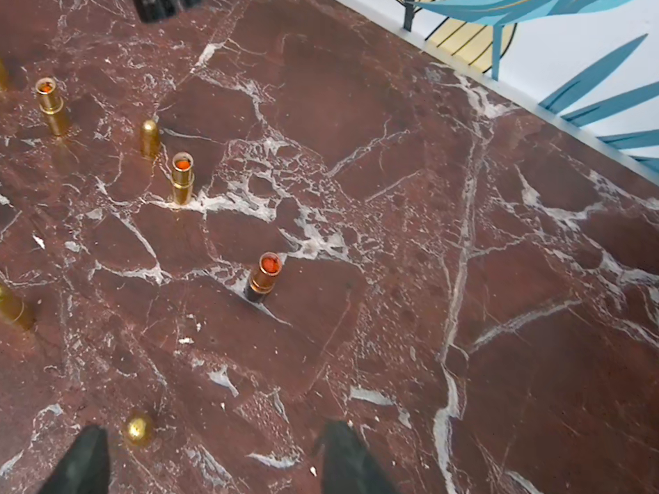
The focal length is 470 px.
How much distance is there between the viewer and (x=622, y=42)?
1.674 feet

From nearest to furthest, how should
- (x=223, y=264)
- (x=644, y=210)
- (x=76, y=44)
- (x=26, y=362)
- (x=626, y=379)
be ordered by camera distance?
1. (x=26, y=362)
2. (x=223, y=264)
3. (x=76, y=44)
4. (x=626, y=379)
5. (x=644, y=210)

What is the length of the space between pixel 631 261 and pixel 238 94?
0.394m

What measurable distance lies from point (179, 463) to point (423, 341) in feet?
0.695

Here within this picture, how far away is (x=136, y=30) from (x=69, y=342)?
1.000 ft

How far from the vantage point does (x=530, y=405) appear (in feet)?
1.429

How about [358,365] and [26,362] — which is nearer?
[26,362]

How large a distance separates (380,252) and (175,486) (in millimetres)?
240

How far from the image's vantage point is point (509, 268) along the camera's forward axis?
476mm

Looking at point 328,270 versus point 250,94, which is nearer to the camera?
point 328,270

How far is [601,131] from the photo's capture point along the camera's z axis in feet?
1.941

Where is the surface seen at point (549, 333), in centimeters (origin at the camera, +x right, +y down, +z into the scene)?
(17.5, 6.3, 46.5)

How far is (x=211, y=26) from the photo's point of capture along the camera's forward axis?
0.476 m

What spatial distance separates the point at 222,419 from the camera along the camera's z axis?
35.3 cm

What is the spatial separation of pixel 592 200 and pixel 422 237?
0.188m

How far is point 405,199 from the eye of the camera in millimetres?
471

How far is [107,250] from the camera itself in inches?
14.31

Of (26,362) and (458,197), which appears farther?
(458,197)

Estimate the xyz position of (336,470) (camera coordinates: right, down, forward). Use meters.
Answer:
(0.000, 0.038, 0.095)

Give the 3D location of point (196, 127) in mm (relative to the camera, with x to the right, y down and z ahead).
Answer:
(-128, -107, 428)

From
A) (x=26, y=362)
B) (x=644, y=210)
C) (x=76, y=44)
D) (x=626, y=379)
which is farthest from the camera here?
(x=644, y=210)

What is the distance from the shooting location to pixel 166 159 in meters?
0.407

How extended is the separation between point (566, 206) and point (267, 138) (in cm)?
29.5
